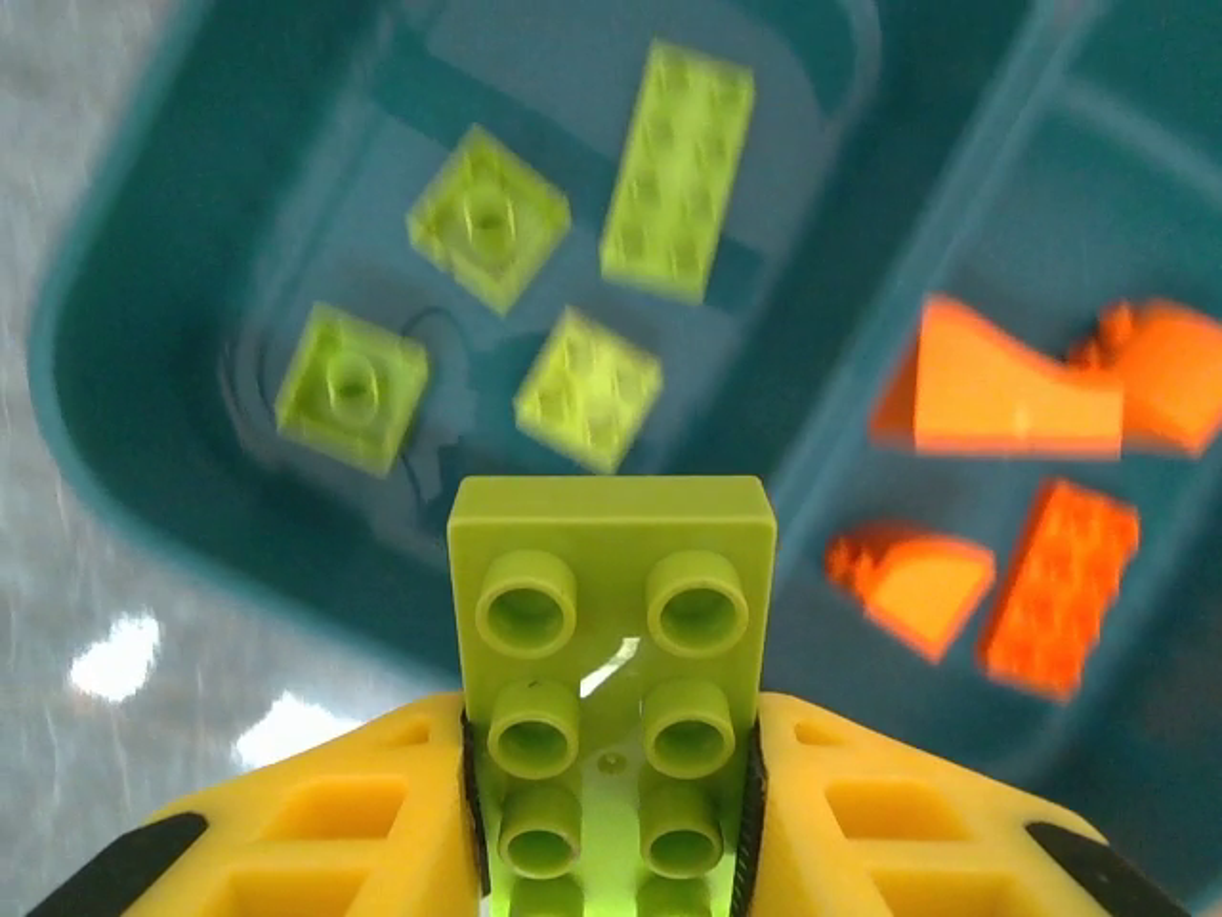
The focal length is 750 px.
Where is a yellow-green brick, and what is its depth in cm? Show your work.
Location: (697, 96)
Endpoints: (623, 158), (732, 186)
Apparent size = √((732 − 623)² + (186 − 158)²) = 113 px
Actual size ≈ 3.3 cm
Distance = focal length × actual size / apparent size = 750 × 3.3 / 113 = 21.9 cm
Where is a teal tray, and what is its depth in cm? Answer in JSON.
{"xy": [1003, 153], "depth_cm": 17.1}
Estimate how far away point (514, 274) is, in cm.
20.5
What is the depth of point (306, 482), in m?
0.221
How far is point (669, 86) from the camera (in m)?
0.214
